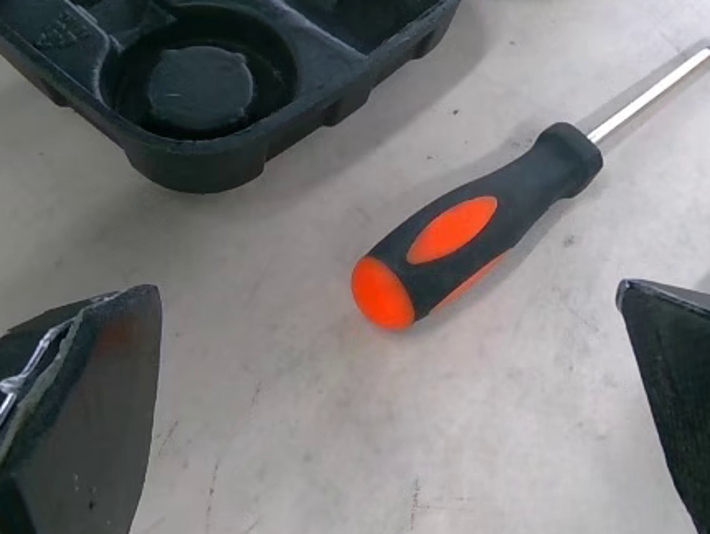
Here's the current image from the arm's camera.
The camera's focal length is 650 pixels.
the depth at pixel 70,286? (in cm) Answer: ~18.0 cm
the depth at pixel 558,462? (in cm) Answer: ~17.8 cm
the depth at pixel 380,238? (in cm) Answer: ~19.6 cm
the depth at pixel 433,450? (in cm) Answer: ~17.5 cm
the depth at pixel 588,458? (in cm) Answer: ~17.9 cm
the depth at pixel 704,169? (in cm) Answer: ~22.0 cm
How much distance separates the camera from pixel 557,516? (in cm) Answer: ~17.2 cm
